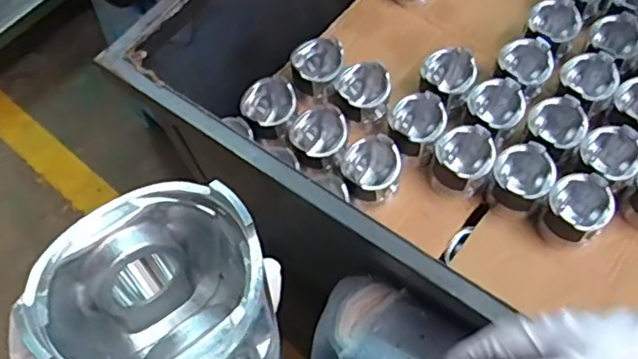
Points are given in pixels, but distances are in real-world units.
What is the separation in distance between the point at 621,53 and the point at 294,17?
0.542 metres

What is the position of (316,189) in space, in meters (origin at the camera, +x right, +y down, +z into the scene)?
(-0.002, 0.010, 0.598)

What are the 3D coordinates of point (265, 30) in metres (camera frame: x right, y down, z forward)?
(-0.095, -0.266, 1.073)

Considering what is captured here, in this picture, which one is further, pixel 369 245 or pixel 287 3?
pixel 287 3

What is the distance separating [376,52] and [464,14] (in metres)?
0.183

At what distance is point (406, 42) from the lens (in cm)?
104.2

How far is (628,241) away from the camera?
81.7 centimetres

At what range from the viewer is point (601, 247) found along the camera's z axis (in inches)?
32.77

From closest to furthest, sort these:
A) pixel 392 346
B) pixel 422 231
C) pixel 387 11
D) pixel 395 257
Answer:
pixel 395 257, pixel 392 346, pixel 422 231, pixel 387 11

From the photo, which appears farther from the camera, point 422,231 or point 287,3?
point 287,3

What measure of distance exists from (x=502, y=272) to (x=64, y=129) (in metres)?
1.056

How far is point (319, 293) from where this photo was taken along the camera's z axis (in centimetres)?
108.9

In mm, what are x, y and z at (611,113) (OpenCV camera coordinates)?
(429, -97, 859)

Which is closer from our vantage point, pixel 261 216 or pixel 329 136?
pixel 329 136

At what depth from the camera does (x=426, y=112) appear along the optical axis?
0.889 meters

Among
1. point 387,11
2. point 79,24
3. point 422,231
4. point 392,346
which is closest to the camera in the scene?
point 392,346

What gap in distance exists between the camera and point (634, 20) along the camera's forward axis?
34.98 inches

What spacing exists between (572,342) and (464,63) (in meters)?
0.591

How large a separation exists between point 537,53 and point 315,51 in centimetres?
33.6

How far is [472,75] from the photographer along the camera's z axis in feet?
2.903

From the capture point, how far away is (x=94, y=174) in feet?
4.476

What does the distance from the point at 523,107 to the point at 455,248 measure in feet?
0.738

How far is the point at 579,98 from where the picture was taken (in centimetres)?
83.6
